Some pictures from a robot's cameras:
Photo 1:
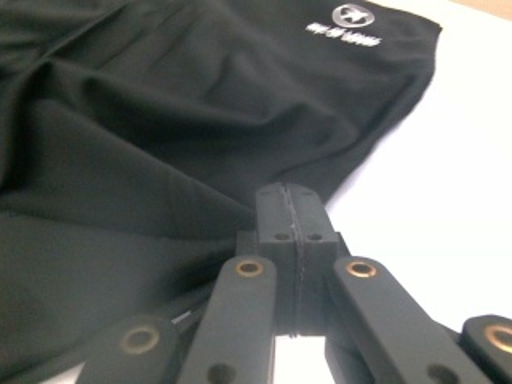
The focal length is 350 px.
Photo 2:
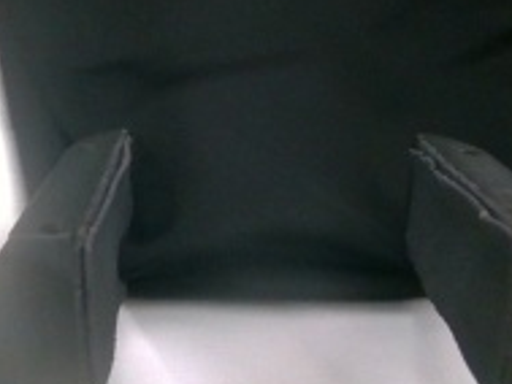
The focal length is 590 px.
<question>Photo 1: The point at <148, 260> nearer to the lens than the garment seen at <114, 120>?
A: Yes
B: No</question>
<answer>A</answer>
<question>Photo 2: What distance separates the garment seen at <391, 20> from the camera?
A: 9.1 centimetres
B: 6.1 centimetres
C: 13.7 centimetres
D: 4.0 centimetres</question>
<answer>C</answer>
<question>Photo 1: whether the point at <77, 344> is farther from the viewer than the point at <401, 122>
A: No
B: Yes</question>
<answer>A</answer>
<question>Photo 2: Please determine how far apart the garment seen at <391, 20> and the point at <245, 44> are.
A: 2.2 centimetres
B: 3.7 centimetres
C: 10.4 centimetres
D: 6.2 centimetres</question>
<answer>B</answer>
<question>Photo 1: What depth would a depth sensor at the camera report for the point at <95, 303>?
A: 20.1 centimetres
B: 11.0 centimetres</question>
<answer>B</answer>
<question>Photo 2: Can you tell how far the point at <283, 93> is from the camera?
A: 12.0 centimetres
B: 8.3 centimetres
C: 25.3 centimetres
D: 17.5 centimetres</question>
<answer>A</answer>
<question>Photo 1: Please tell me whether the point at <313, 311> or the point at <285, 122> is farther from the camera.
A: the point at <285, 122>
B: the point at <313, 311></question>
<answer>A</answer>
